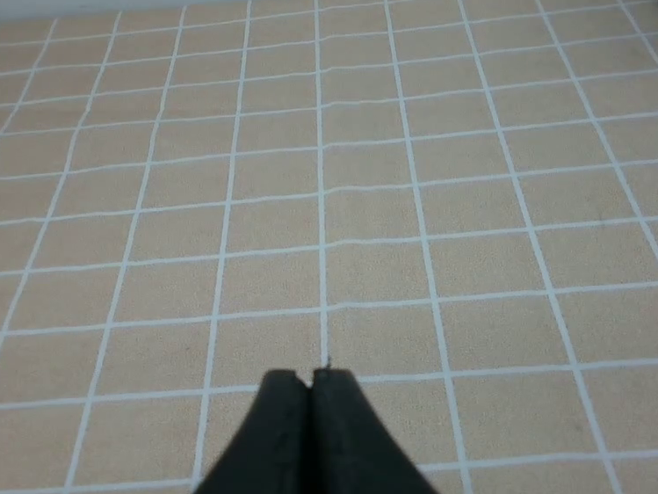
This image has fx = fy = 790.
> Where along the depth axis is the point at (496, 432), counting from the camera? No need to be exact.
About 29 centimetres
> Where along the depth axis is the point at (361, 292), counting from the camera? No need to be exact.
About 35 centimetres
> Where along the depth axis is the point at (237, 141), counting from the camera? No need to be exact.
About 44 centimetres
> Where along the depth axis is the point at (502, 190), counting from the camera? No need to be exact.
About 39 centimetres
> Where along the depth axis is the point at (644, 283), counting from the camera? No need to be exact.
About 34 centimetres
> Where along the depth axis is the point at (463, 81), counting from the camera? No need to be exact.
About 46 centimetres
